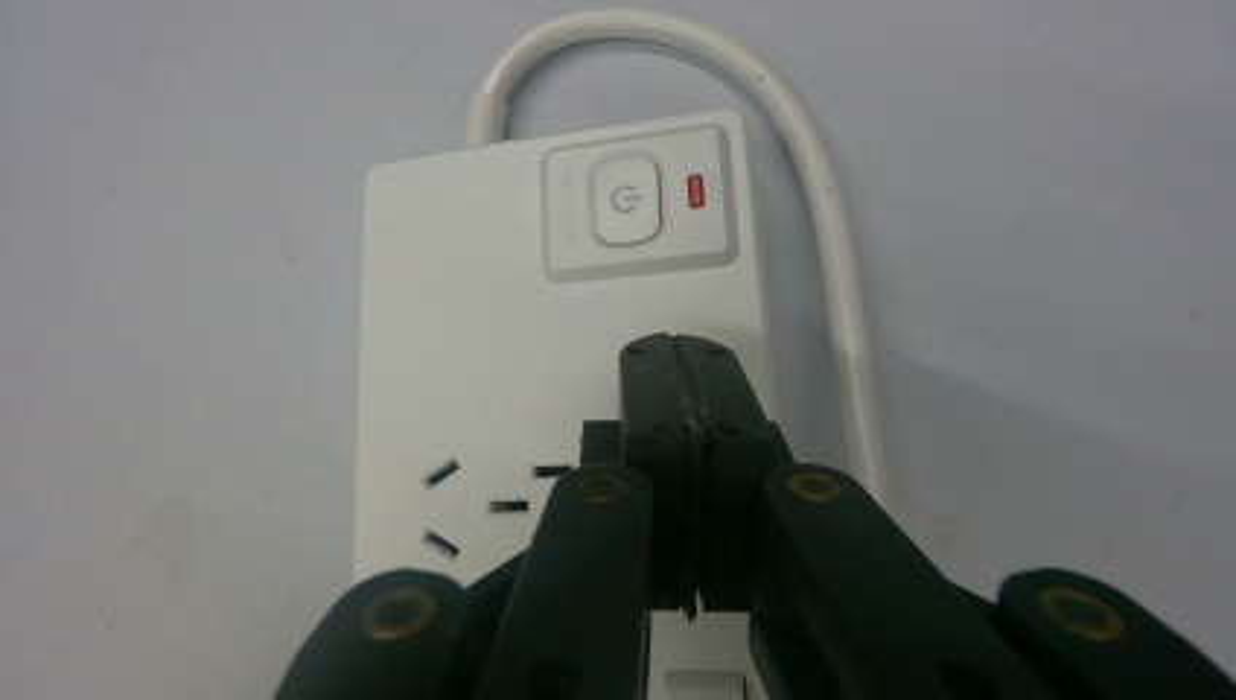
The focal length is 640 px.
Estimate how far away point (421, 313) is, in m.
0.132
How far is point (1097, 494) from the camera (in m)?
0.120
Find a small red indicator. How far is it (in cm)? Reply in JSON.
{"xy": [698, 199], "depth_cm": 12.0}
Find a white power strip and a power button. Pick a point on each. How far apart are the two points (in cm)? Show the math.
White power strip: at (561, 246), depth ≈ 12.5 cm
Power button: at (625, 176), depth ≈ 12.3 cm
Gap in the image plane ≈ 1.8 cm
Depth gap = 12.5 - 12.3 = 0.2 cm
Total distance = sqrt(gap in the image plane^2 + depth gap^2) = sqrt(1.8^2 + 0.2^2) = 1.8 cm
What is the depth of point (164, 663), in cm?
16.2
